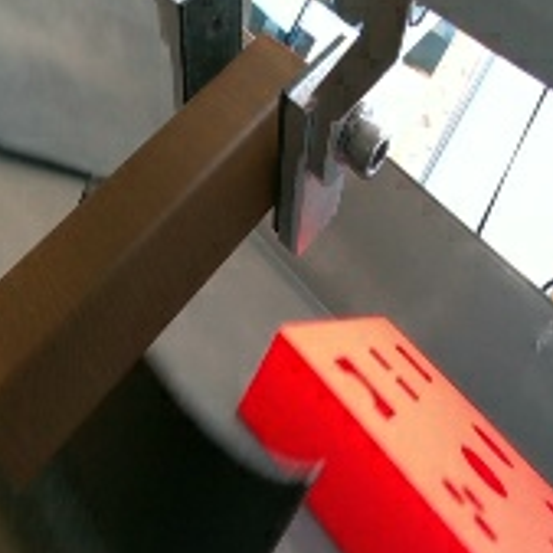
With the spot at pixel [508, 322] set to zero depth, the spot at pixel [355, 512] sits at -0.256 m.
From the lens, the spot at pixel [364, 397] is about 0.308 m away.
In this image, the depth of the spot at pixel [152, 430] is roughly 0.174 m.
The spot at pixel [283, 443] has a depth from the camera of 0.300 m.
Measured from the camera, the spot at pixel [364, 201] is 0.604 m away.
